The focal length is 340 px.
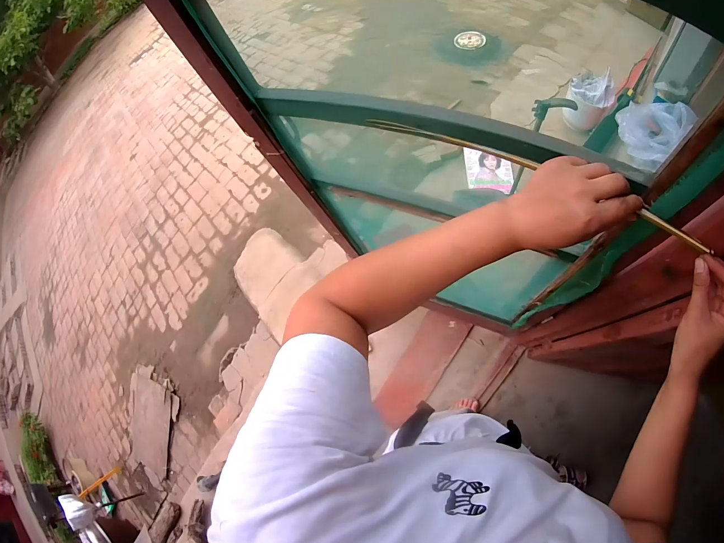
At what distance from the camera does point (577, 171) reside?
24.3cm

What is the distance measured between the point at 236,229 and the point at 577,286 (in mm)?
2324

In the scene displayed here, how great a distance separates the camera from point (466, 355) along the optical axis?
1439mm

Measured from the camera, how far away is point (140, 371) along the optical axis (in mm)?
2397

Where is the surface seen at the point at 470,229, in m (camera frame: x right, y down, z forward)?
(0.099, -0.039, 0.303)

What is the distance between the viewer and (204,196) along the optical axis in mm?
2653

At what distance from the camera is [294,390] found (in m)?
0.230

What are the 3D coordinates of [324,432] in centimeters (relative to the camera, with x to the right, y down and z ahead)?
(-2.8, 10.5, 20.7)

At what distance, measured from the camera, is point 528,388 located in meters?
1.320

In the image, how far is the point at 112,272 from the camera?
2937 millimetres

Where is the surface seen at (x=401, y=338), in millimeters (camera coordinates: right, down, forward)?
(182, 317, 1591)

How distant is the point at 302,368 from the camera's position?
25.1 cm

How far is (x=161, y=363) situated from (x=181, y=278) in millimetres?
699

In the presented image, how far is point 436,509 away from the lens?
179 mm

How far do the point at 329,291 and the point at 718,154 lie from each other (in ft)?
1.180
